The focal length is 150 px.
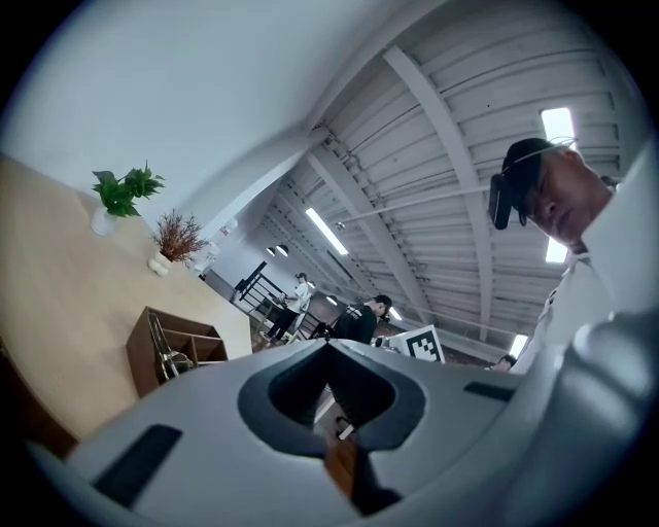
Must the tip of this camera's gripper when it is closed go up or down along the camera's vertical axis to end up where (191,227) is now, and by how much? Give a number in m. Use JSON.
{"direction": "up", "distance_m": 0.192}

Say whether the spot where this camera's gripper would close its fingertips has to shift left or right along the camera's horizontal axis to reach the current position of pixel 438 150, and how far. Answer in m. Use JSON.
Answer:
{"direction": "right", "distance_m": 1.124}

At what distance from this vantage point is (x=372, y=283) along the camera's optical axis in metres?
4.78

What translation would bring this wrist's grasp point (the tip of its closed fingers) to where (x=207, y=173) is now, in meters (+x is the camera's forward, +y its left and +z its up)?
(0.867, 0.987, 0.780)

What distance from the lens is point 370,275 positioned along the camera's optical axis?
4.56 m

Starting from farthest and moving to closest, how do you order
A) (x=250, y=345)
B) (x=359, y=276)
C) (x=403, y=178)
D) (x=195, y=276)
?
(x=359, y=276), (x=403, y=178), (x=195, y=276), (x=250, y=345)

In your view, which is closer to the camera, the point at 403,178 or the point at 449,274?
the point at 403,178

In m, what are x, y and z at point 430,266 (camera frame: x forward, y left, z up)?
(2.635, -1.929, -0.061)

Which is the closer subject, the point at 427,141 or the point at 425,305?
the point at 427,141

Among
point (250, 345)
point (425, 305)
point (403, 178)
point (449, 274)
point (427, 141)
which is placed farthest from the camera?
point (425, 305)

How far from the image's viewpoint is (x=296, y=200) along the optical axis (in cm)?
372.8

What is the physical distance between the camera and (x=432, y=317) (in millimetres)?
3785

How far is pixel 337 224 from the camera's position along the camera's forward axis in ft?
8.41

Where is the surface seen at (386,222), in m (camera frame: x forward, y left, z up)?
(2.577, -1.012, 0.698)

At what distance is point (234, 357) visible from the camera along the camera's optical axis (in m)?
0.47

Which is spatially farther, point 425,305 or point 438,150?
point 425,305

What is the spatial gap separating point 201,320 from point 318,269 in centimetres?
454.1

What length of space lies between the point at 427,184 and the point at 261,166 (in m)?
1.91

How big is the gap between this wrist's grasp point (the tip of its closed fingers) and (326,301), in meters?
4.77

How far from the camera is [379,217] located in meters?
2.52

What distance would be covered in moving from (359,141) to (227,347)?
236.6 cm

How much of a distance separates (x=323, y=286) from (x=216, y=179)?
429.8cm

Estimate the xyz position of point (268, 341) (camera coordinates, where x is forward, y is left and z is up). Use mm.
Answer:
(2594, 1105, -1445)

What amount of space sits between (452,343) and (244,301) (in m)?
5.54

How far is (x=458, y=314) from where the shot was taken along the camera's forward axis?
308.5 cm

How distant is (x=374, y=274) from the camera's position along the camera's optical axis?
14.631ft

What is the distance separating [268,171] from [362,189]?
1.49 m
